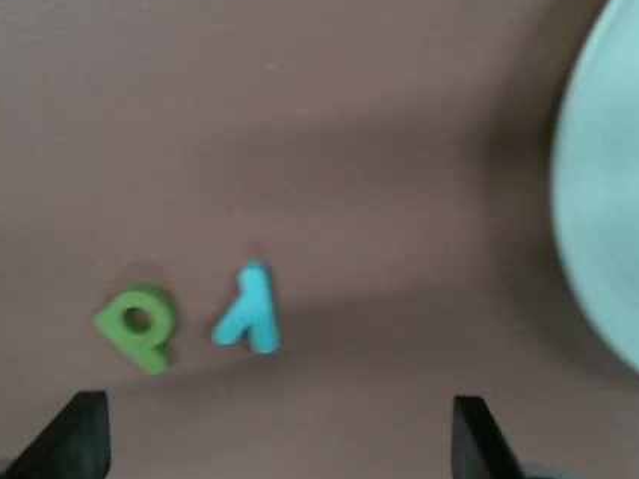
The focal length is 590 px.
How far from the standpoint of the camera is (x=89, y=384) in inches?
9.23

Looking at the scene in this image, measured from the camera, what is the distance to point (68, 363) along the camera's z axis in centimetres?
23.1

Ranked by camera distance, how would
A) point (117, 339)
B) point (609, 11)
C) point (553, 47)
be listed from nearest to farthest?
1. point (609, 11)
2. point (553, 47)
3. point (117, 339)

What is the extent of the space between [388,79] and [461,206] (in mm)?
55

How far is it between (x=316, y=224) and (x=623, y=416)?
15.9 centimetres

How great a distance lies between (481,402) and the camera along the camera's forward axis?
0.471 feet

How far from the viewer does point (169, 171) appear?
209 mm

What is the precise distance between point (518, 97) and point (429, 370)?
11.3cm

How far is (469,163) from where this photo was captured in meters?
0.214

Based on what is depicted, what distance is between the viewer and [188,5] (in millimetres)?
191

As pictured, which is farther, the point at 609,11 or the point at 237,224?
the point at 237,224

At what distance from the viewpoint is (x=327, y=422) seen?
24.7cm

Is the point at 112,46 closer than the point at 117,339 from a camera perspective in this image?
Yes

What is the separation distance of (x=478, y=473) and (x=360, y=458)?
0.136 meters

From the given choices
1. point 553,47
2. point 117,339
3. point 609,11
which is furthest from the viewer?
point 117,339

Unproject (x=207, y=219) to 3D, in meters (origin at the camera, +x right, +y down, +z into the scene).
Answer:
(-0.041, -0.007, 0.215)

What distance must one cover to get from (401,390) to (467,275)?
56 millimetres

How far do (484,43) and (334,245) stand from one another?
0.298ft

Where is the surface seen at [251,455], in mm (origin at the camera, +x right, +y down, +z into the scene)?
(-28, 89, 250)

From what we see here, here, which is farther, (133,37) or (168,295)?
(168,295)

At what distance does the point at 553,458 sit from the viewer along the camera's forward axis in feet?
0.853

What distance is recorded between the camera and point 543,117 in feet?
0.688

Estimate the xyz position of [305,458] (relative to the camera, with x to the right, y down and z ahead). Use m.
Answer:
(-0.006, 0.091, 0.252)
